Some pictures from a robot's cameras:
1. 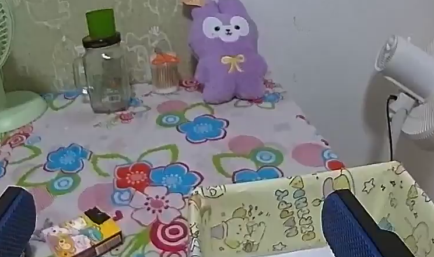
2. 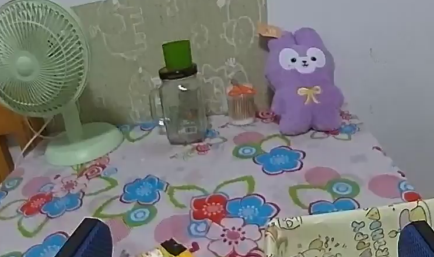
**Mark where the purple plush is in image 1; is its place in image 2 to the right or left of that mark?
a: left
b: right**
b

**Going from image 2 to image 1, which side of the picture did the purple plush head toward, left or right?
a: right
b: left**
b

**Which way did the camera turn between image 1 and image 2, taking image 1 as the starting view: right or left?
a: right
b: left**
b

